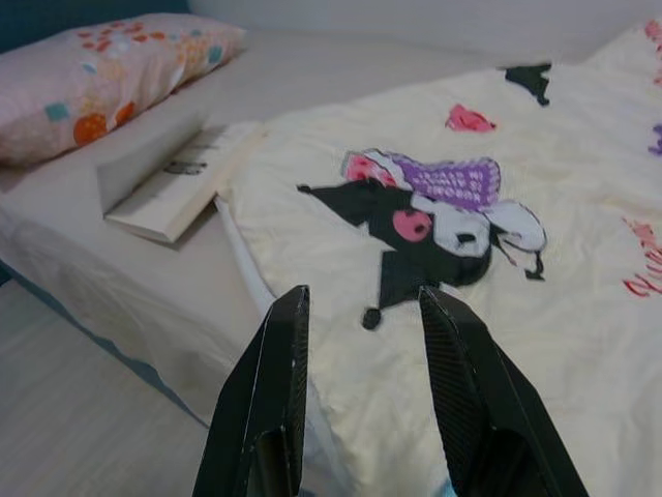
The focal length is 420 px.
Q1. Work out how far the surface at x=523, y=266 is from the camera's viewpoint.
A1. About 16 in.

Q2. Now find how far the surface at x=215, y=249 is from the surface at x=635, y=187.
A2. About 20 in.

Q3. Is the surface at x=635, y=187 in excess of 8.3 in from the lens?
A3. Yes.

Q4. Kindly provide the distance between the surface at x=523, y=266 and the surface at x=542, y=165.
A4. About 7 in.

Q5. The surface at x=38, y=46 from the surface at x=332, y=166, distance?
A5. About 30 in.

